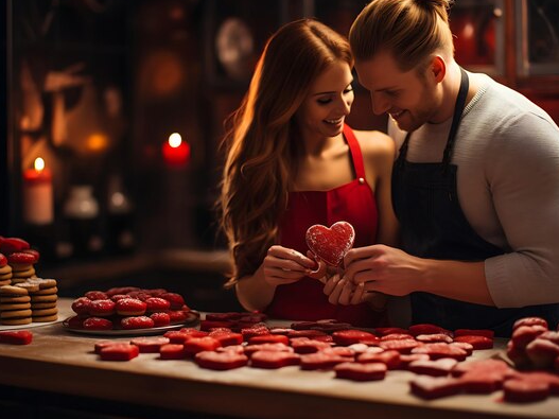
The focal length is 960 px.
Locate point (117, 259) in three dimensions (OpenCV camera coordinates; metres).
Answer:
(-0.90, 0.28, 5.32)

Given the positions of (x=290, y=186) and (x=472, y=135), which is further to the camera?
(x=290, y=186)

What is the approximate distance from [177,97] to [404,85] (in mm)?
3423

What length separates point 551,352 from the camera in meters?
1.86

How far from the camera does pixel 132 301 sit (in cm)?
244

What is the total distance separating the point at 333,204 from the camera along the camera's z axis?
2.93m

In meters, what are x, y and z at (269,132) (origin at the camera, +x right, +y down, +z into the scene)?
(-0.03, -0.23, 2.90)

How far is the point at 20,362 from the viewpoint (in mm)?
2154

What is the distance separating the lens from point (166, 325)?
247 centimetres

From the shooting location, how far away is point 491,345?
2.18 meters

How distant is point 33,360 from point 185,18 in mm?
3810

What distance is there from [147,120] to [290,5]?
4.38 ft

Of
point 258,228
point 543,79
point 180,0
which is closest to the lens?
point 258,228

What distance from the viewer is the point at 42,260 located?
485 centimetres

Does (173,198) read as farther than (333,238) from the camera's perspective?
Yes

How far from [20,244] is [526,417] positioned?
1639mm

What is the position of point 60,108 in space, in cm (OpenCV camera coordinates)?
(-115, -53, 505)

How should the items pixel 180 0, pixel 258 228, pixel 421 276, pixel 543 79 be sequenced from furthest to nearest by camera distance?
1. pixel 180 0
2. pixel 543 79
3. pixel 258 228
4. pixel 421 276

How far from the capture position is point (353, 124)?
5.09 meters

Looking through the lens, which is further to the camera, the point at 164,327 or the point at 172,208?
the point at 172,208

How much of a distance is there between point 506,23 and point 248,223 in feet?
6.66

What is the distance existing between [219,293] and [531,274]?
2.81 m

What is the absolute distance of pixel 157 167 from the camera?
19.1 ft
